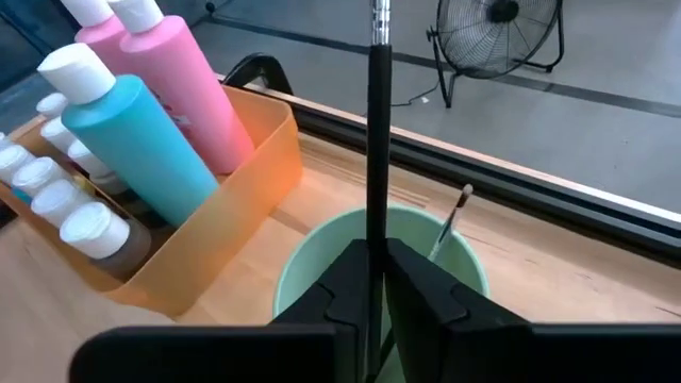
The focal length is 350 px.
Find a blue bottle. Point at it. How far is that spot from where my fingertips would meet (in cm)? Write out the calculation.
Where the fingertips would meet: at (379, 250), depth ~ 10.9 cm
Blue bottle: at (114, 116), depth ~ 19.1 cm
Forward = object depth - fingertip depth = 19.1 - 10.9 = 8.2 cm
Right of the fingertips ~ -14.0 cm
Down from the fingertips ~ -6.0 cm
Straight-line distance = sqrt(forward**2 + right**2 + down**2) = sqrt(8.2**2 + (-14.0)**2 + (-6.0)**2) = 17.3 cm
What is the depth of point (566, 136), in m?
1.376
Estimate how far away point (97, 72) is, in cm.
18.8
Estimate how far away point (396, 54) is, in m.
1.957
